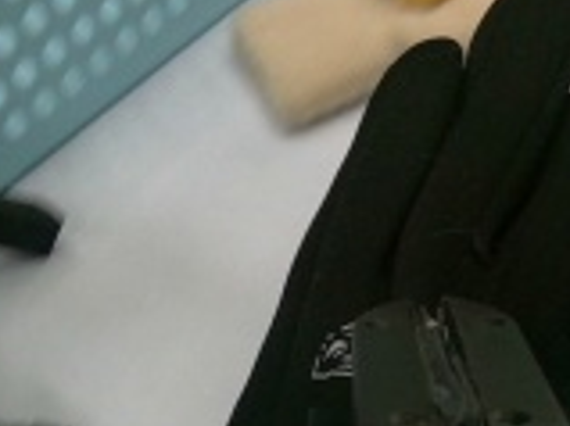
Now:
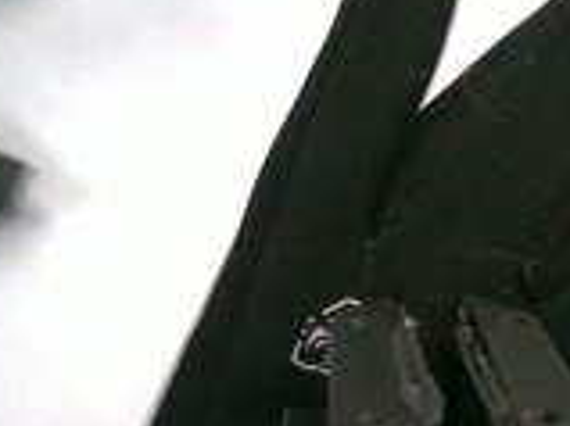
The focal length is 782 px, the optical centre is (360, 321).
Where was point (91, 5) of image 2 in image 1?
[101, 280]
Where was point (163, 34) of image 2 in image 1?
[163, 299]
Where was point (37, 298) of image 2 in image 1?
out of view
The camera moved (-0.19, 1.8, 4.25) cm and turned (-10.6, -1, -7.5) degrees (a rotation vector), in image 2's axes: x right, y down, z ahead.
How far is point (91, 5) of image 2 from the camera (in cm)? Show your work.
Same point in image 1: (101, 280)
Lens distortion: small
Without the rotation = (101, 280) rotated by (10.6, 1, 7.5) degrees = (126, 99)
Shift in y = 99 - 5 = 94 px
Pixels from centre = 99 - 321 = -222 px
Depth = (focal length * move down - pixels from centre * move ahead) / shift = (782 * 1.8 - (-222) * 4.25) / 94 = (1407.6 - (-943.5)) / 94 = 2351.1 / 94 = 25.0 cm
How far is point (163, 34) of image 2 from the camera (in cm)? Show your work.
Same point in image 1: (163, 299)
Lens distortion: small
Without the rotation = (163, 299) rotated by (10.6, 1, 7.5) degrees = (187, 127)
Shift in y = 127 - 34 = 93 px
Pixels from centre = 127 - 321 = -194 px
Depth = (focal length * move down - pixels from centre * move ahead) / shift = (782 * 1.8 - (-194) * 4.25) / 93 = (1407.6 - (-824.5)) / 93 = 2232.1 / 93 = 24.0 cm
